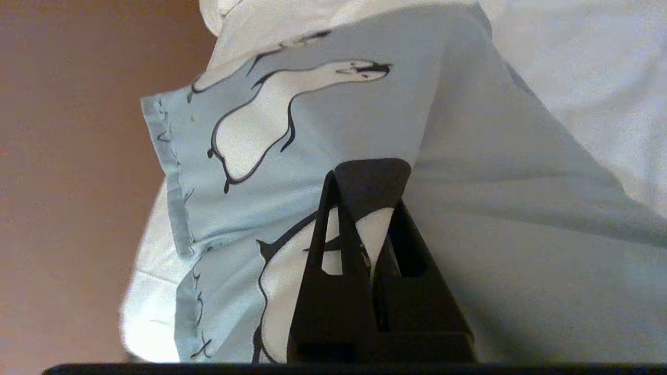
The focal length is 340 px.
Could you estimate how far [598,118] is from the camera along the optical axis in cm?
37.6

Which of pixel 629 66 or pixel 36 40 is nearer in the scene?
pixel 629 66

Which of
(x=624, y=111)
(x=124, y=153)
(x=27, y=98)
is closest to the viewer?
(x=624, y=111)

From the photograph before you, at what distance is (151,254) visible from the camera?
2.224ft

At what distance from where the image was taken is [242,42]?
0.796 meters

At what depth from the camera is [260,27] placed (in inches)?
30.98

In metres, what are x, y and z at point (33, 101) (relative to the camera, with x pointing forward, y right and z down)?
(1.168, -1.051, -0.310)

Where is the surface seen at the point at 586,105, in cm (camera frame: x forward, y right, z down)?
(38.8, 29.3, -9.8)

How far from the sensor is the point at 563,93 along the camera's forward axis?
40.6cm

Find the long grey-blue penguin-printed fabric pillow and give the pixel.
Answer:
(323, 136)

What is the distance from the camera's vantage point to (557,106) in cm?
40.3

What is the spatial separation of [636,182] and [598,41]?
0.190 m

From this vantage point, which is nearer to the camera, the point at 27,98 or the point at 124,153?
the point at 27,98

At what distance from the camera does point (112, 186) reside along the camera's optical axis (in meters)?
1.371

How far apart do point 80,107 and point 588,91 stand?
5.139 ft

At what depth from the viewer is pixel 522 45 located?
1.493ft

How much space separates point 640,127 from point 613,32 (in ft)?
0.448

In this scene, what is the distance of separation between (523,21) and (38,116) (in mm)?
1486
